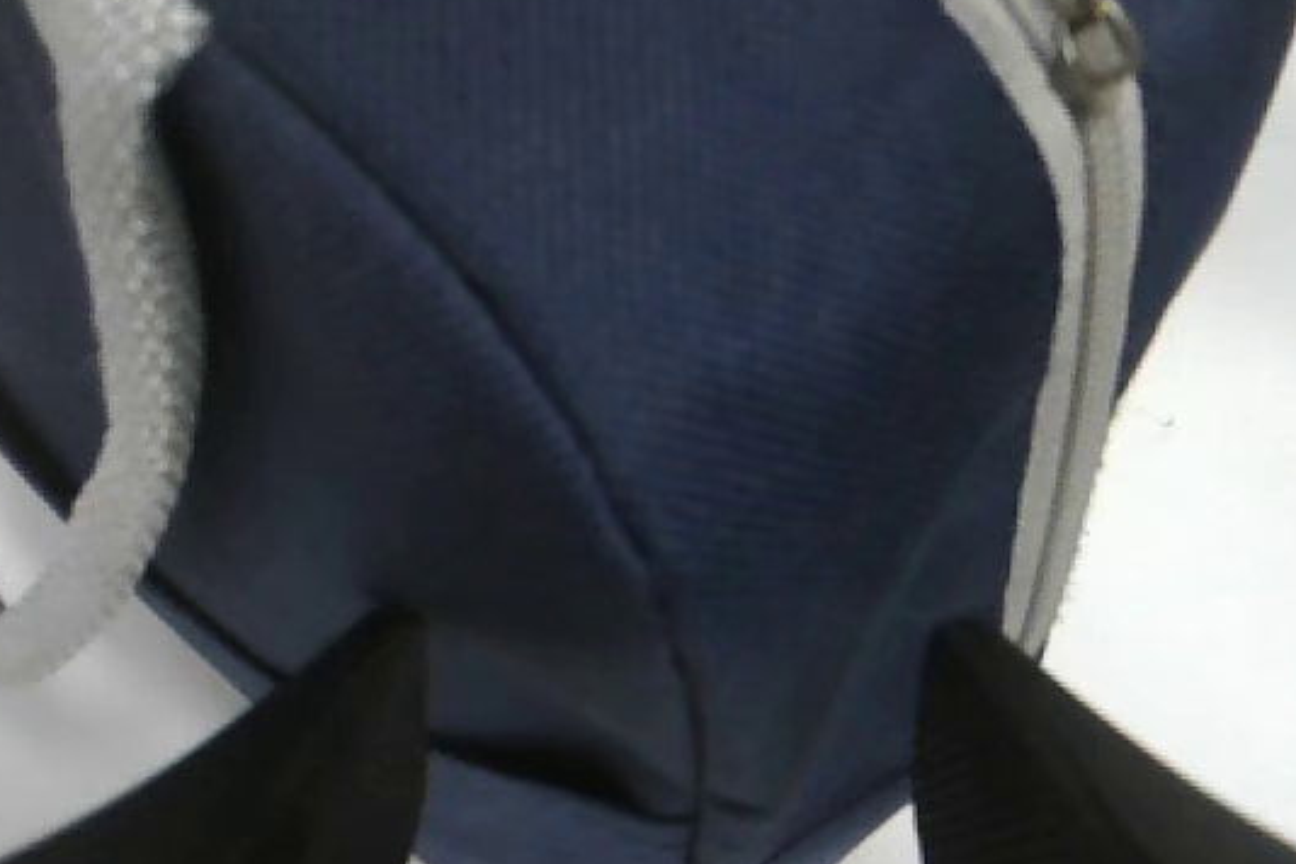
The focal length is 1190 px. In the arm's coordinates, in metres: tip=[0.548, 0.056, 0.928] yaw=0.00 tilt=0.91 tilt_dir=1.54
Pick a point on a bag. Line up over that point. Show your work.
Bag: pixel (610, 319)
Where the gripper would land: (685, 761)
Offset right in the image ≈ -0.008 m
Offset up in the image ≈ 0.017 m
Image right, in the arm's axes = (cos(yaw), sin(yaw)) = (cos(0.00), sin(0.00)) = (1.000, 0.000)
Image up, in the arm's axes = (-sin(yaw), cos(yaw)) = (0.000, 1.000)
Move = offset right × image right + offset up × image up = -0.008 × (1.000, 0.000) + 0.017 × (0.000, 1.000) = (-0.008, 0.017) m
New position = tip + move = (0.548, 0.056) + (-0.008, 0.017) = (0.540, 0.073) m
Length of the move = √((-0.008)² + 0.017²) = 0.019 m
Lined up already (within 0.02 m)? 0.019 < 0.02, so yes
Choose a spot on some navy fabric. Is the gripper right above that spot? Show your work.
Navy fabric: pixel (627, 231)
Where the gripper would land: (685, 761)
Offset right in the image ≈ -0.007 m
Offset up in the image ≈ 0.022 m
Image right, in the arm's axes = (cos(yaw), sin(yaw)) = (cos(0.00), sin(0.00)) = (1.000, 0.000)
Image up, in the arm's axes = (-sin(yaw), cos(yaw)) = (0.000, 1.000)
Move = offset right × image right + offset up × image up = -0.007 × (1.000, 0.000) + 0.022 × (0.000, 1.000) = (-0.007, 0.022) m
New position = tip + move = (0.548, 0.056) + (-0.007, 0.022) = (0.541, 0.078) m
Length of the move = √((-0.007)² + 0.022²) = 0.023 m
Lined up (within 0.02 m)? 0.023 ≥ 0.02, so no
